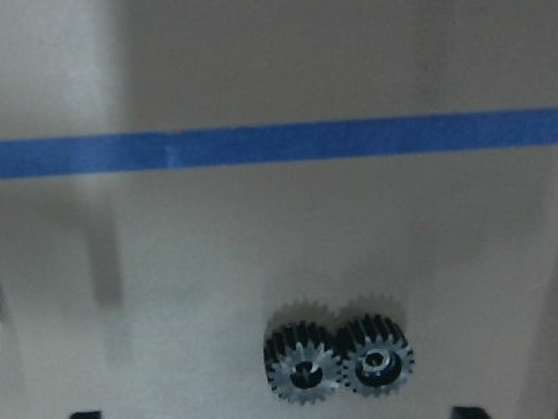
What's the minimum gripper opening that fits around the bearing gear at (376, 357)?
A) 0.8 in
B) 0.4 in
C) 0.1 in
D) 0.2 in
A)
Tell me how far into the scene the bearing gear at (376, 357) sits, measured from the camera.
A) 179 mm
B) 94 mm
A)
